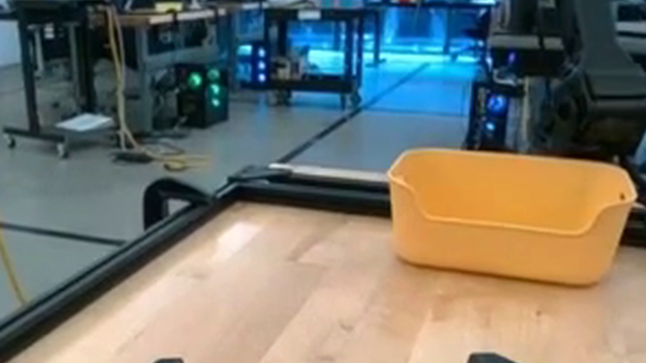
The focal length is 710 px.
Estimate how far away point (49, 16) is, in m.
4.31
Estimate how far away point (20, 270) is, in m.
2.81
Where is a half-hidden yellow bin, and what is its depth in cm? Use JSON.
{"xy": [529, 195], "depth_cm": 69.1}
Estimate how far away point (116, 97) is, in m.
4.88
